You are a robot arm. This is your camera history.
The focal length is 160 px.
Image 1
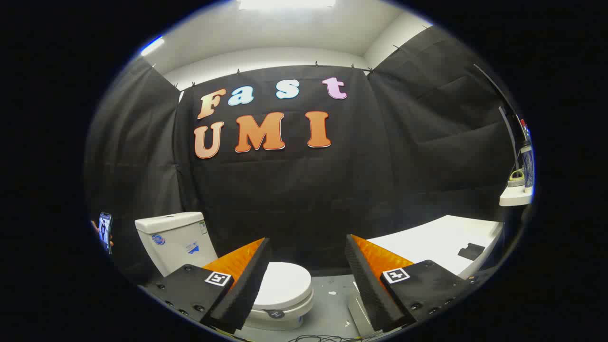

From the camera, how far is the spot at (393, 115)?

The camera is separated from the spot at (393, 115) by 101.6 centimeters.

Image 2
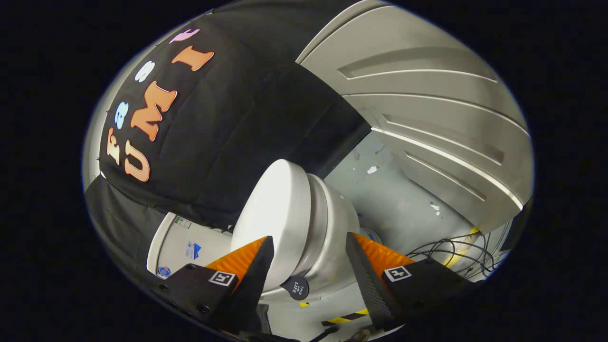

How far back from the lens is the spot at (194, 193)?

The spot at (194, 193) is at a depth of 88.8 centimeters.

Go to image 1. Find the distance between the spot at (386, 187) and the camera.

The estimated depth of the spot at (386, 187) from the camera is 106.6 centimeters.

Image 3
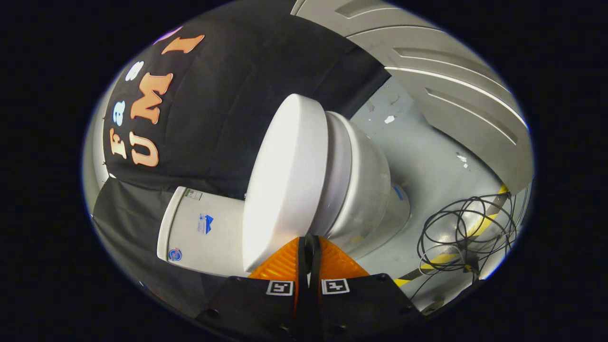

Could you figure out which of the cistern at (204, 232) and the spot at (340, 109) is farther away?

Comparing the cistern at (204, 232) with the spot at (340, 109), the object at greater depth is the spot at (340, 109).

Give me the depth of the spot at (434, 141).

The camera is separated from the spot at (434, 141) by 28.9 centimeters.

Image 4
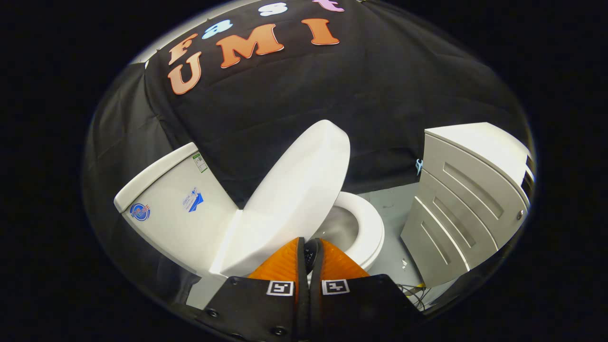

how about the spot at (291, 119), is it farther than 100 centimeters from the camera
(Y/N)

N

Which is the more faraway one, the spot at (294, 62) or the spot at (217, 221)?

Of the spot at (294, 62) and the spot at (217, 221), the one sitting further away is the spot at (294, 62).

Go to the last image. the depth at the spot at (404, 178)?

The camera depth at the spot at (404, 178) is 104.6 centimeters.

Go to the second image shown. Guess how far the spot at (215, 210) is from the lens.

The range from the camera to the spot at (215, 210) is 101.3 centimeters.

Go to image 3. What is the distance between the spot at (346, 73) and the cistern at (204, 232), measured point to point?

A straight line from the spot at (346, 73) to the cistern at (204, 232) would be 102.8 centimeters long.

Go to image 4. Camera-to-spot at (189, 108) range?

The spot at (189, 108) sits 69.4 centimeters from the camera.

